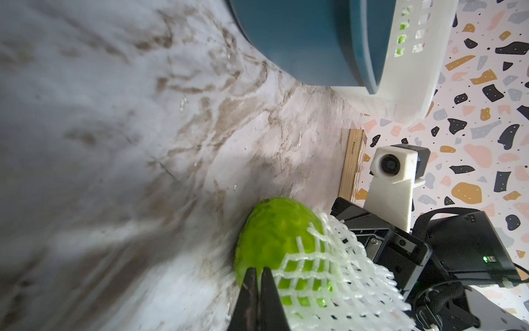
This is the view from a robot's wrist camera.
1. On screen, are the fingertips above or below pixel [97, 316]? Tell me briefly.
The fingertips appear above pixel [97, 316] in the picture.
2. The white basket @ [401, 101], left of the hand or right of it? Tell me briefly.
Right, that's it.
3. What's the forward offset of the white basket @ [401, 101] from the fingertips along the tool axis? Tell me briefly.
Estimated 12.6 centimeters.
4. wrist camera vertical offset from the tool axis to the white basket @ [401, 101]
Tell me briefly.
Estimate: 6.4 centimeters up.
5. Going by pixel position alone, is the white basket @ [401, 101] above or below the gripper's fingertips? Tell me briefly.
In the picture, the white basket @ [401, 101] is above the gripper's fingertips.
